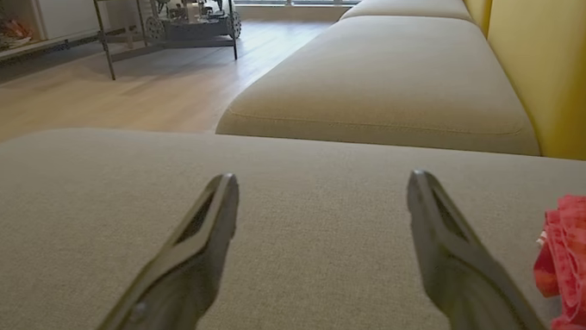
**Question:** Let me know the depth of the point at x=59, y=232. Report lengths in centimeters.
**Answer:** about 37.9 centimeters

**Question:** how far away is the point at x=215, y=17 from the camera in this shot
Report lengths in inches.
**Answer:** about 119.4 inches

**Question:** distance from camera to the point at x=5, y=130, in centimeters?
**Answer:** about 167.2 centimeters

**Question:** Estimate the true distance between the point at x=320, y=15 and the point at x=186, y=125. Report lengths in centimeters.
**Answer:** about 267.4 centimeters

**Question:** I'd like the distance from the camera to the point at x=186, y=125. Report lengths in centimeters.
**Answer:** about 163.3 centimeters

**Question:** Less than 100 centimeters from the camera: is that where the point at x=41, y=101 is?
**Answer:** no

